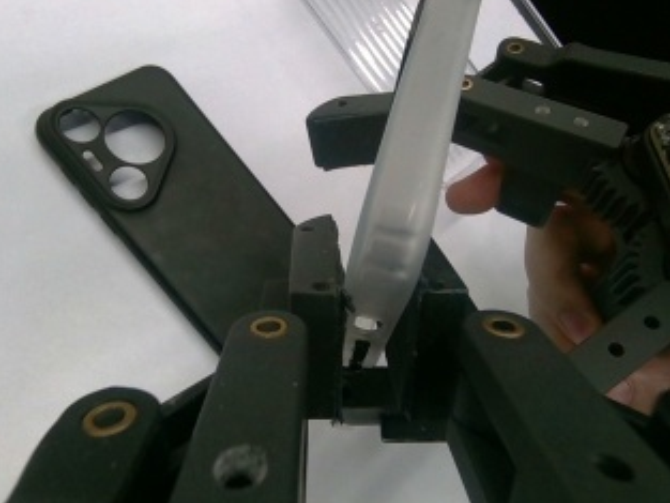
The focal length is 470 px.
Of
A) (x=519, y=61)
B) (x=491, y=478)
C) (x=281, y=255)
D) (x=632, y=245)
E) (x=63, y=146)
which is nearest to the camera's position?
(x=491, y=478)

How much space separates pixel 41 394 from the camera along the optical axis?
185mm

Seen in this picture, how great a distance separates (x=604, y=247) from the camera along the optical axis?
160 millimetres

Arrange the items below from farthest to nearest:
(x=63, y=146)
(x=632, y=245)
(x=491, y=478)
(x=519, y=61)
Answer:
(x=63, y=146)
(x=519, y=61)
(x=632, y=245)
(x=491, y=478)

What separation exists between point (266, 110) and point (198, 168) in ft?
0.22

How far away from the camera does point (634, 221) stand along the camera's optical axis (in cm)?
12.4

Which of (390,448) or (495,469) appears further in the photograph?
(390,448)

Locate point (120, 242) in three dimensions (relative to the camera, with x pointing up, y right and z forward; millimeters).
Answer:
(4, -103, 217)

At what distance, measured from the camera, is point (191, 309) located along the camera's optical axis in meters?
0.22

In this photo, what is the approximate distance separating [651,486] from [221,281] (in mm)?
200

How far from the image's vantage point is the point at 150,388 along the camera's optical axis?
20.6 cm

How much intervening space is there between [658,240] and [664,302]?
0.02m

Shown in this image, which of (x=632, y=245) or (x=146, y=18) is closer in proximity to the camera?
(x=632, y=245)

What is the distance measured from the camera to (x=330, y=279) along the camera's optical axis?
0.08 m

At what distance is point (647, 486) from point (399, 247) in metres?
0.04

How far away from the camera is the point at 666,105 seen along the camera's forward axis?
149mm

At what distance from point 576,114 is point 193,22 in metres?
0.23

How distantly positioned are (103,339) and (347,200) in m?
0.16

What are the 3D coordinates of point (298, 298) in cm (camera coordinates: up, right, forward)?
(-0.8, -0.6, 8.0)

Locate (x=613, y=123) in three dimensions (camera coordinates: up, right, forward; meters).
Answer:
(0.036, 0.077, 0.132)

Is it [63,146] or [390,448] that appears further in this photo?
[390,448]

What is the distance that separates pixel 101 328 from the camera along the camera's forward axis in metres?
0.20

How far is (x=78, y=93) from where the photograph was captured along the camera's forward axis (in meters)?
0.23
